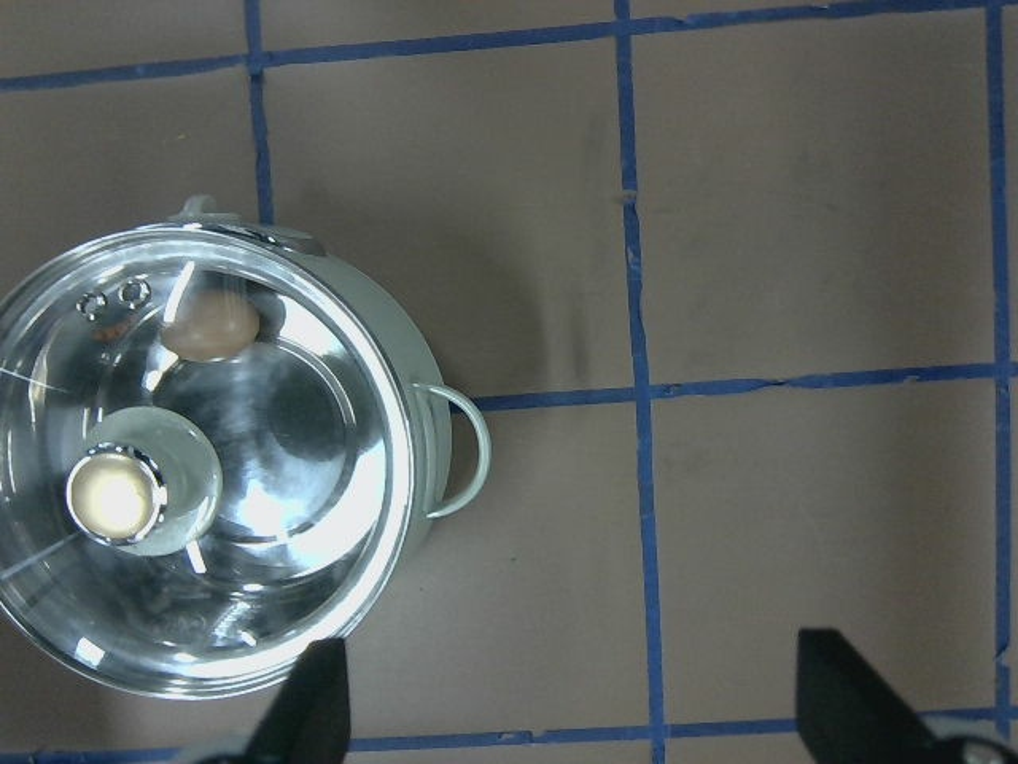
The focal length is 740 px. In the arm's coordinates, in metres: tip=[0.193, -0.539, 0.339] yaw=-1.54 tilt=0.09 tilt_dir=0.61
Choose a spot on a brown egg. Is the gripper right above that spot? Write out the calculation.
Brown egg: pixel (213, 327)
Going straight down, the gripper lands at: (555, 456)
Gap right in the image ≈ -0.201 m
Gap up in the image ≈ 0.087 m
Image right, in the arm's axes = (cos(yaw), sin(yaw)) = (cos(-1.54), sin(-1.54)) = (0.031, -1.000)
Image up, in the arm's axes = (-sin(yaw), cos(yaw)) = (1.000, 0.031)
Move = gap right × image right + gap up × image up = -0.201 × (0.031, -1.000) + 0.087 × (1.000, 0.031) = (0.081, 0.204) m
Target = tip + move = (0.193, -0.539) + (0.081, 0.204) = (0.274, -0.335) m
Length of the move = √(0.081² + 0.204²) = 0.219 m
Lined up (within 0.02 m)? 0.219 ≥ 0.02, so no
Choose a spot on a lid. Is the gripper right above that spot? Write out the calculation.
Lid: pixel (175, 569)
Going straight down, the gripper lands at: (555, 456)
Gap right in the image ≈ -0.230 m
Gap up in the image ≈ -0.057 m
Image right, in the arm's axes = (cos(yaw), sin(yaw)) = (cos(-1.54), sin(-1.54)) = (0.031, -1.000)
Image up, in the arm's axes = (-sin(yaw), cos(yaw)) = (1.000, 0.031)
Move = gap right × image right + gap up × image up = -0.230 × (0.031, -1.000) + (-0.057) × (1.000, 0.031) = (-0.064, 0.228) m
Target = tip + move = (0.193, -0.539) + (-0.064, 0.228) = (0.129, -0.311) m
Length of the move = √((-0.064)² + 0.228²) = 0.237 m
Lined up (within 0.02 m)? 0.237 ≥ 0.02, so no
